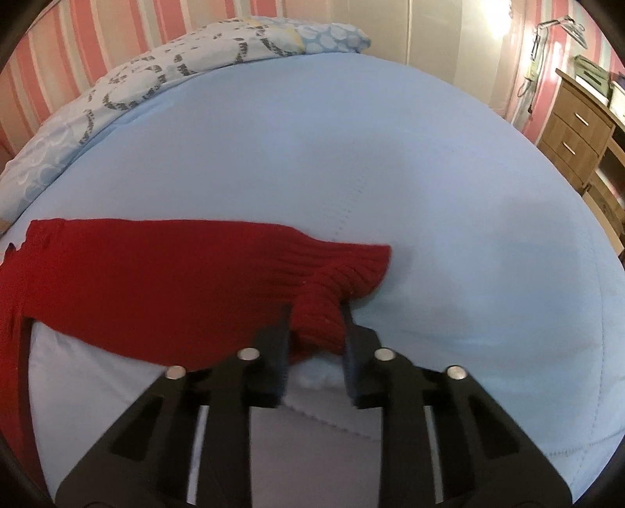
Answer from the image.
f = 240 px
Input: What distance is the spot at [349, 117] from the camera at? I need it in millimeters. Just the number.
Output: 237
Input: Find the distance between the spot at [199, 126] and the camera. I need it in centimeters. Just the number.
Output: 27
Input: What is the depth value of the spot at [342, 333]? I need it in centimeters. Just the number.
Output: 10
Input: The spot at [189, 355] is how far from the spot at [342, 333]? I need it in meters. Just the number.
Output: 0.08
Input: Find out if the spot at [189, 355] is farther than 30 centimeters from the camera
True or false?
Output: false
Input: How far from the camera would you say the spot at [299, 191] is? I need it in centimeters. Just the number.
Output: 17
